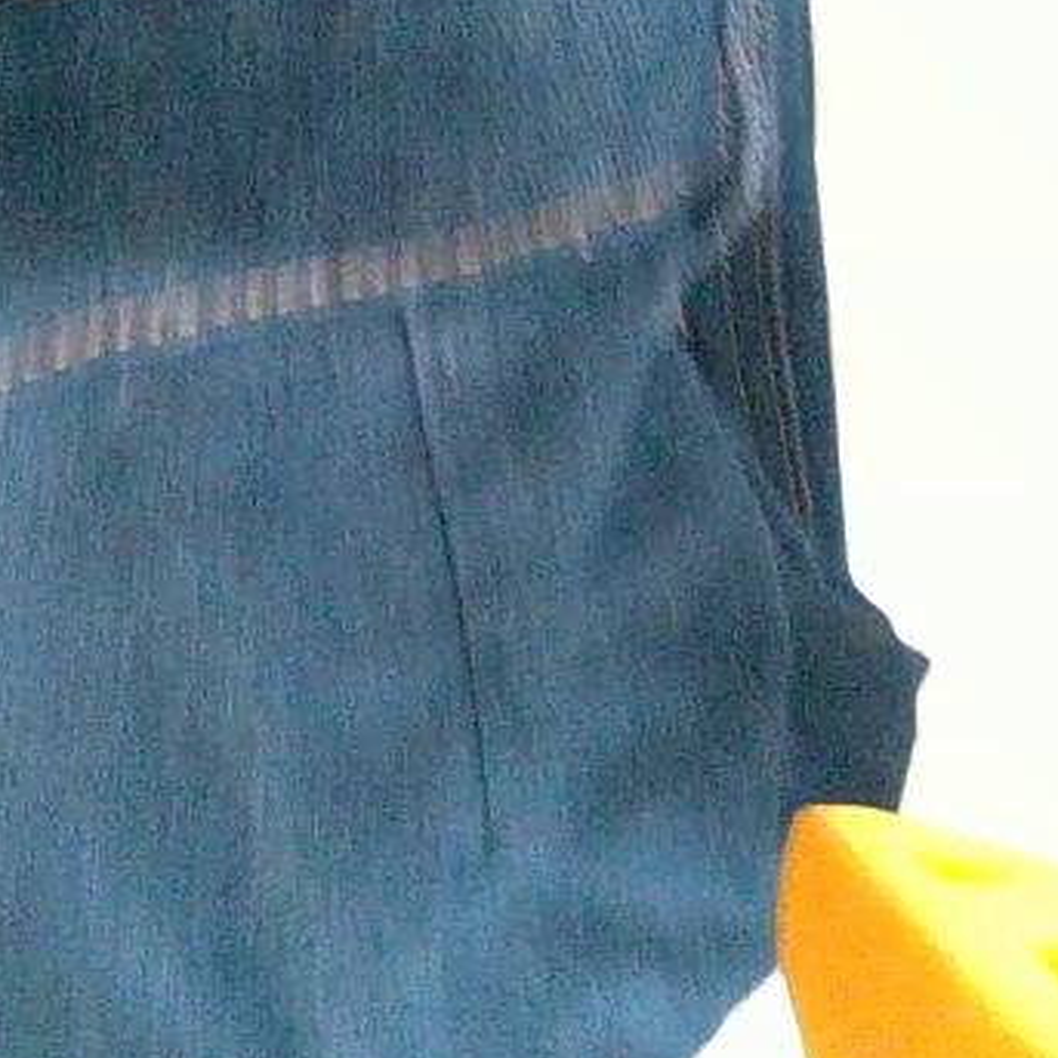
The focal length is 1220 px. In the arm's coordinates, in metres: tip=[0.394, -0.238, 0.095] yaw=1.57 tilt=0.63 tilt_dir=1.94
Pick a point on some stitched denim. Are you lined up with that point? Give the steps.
Stitched denim: pixel (198, 596)
Spot straight below the gripper: (38, 564)
Gap right in the picture ~ 0.022 m
Gap up in the picture ~ -0.009 m
Picture right, in the arm's axes = (cos(yaw), sin(yaw)) = (cos(1.57), sin(1.57)) = (0.001, 1.000)
Picture up, in the arm's axes = (-sin(yaw), cos(yaw)) = (-1.000, 0.001)
Move = gap right * picture right + gap up * picture up = 0.022 * (0.001, 1.000) + (-0.009) * (-1.000, 0.001) = (0.009, 0.022) m
Goal = tip + move = (0.394, -0.238) + (0.009, 0.022) = (0.403, -0.216) m
Length of the move = sqrt(0.009**2 + 0.022**2) = 0.024 m
Lined up (within 0.02 m)? 0.024 >= 0.02, so no
